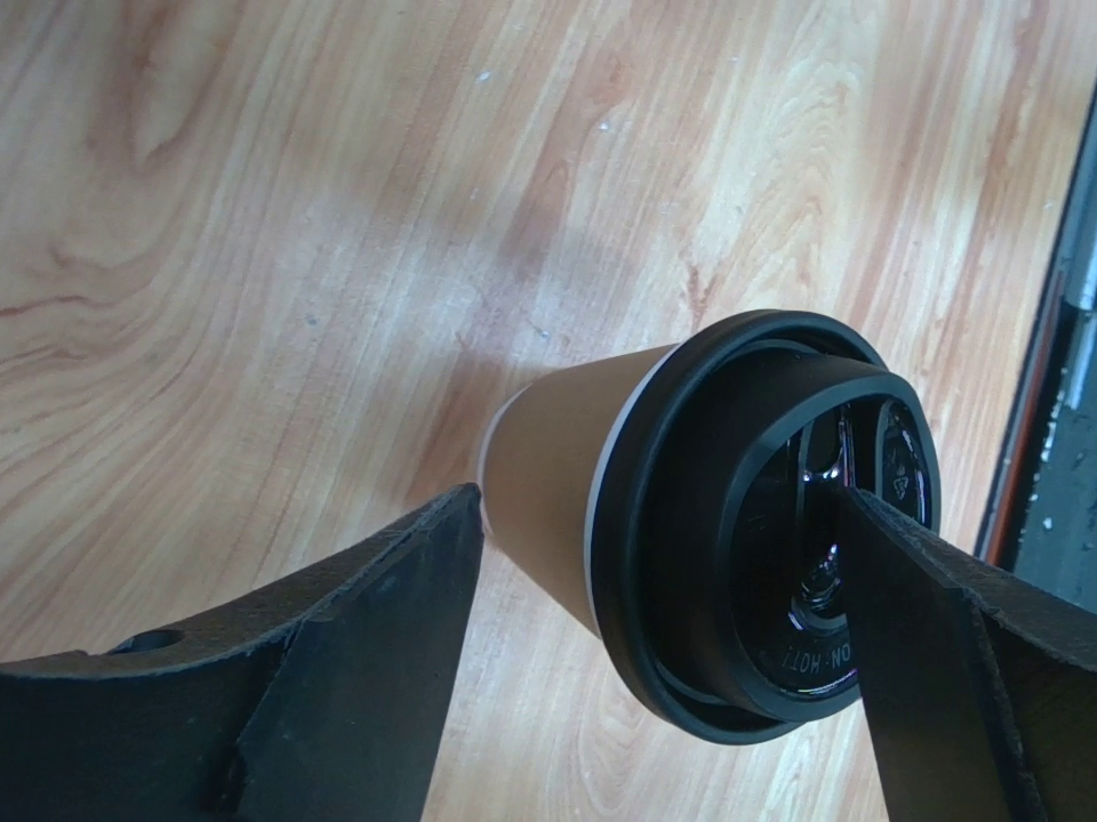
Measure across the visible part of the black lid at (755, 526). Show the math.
True size ≈ 8.7 cm
Endpoints: (667, 719), (846, 328)
Size in pixels = √((846 − 667)² + (719 − 328)²) = 430 px
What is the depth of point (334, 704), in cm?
8.3
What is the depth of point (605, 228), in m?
0.235
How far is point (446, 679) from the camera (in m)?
0.126
